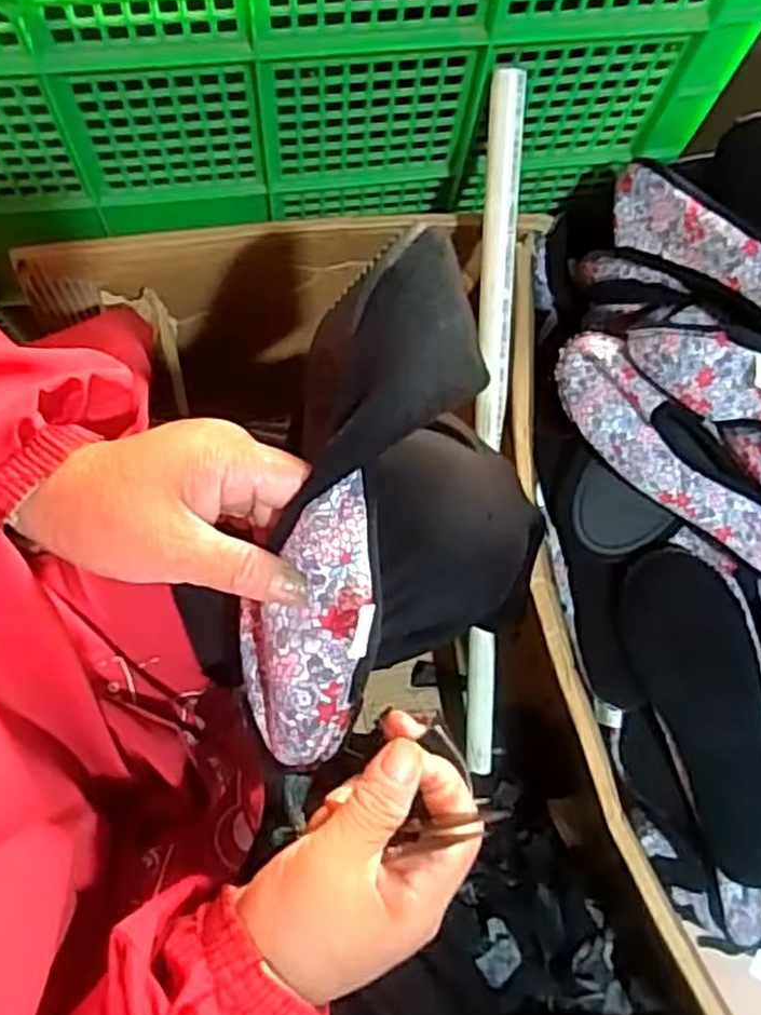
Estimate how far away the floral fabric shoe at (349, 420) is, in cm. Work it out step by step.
Opposite edges: (448, 234), (267, 747)
Physical size across the view ≈ 23.6 cm
Size in pixels = √((448 − 267)² + (747 − 234)²) = 544 px
Focal length ≈ 830 px
Depth = focal length × physical size / size in pixels = 830 × 23.6 / 544 = 36.0 cm
